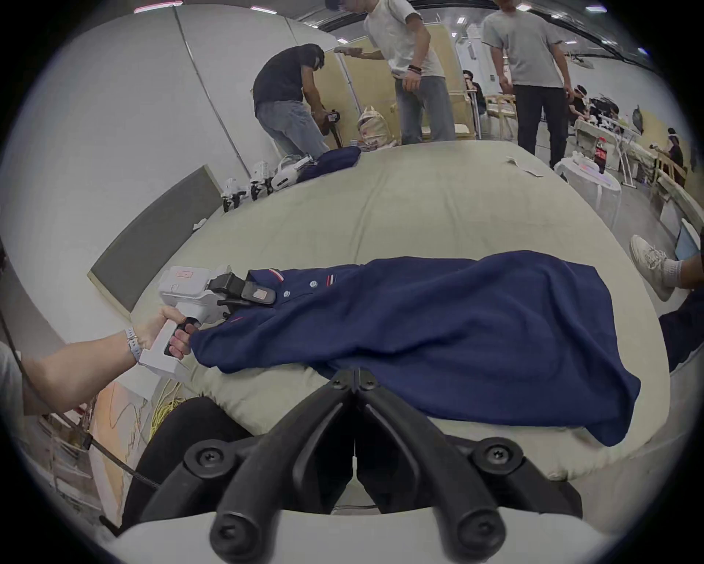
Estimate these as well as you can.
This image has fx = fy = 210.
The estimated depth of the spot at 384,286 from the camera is 268 millimeters.
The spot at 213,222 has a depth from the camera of 1090 millimeters.
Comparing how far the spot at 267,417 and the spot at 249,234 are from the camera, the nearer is the spot at 267,417.
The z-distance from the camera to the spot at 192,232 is 1201 millimeters.
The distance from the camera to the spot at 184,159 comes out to 1089 millimeters.
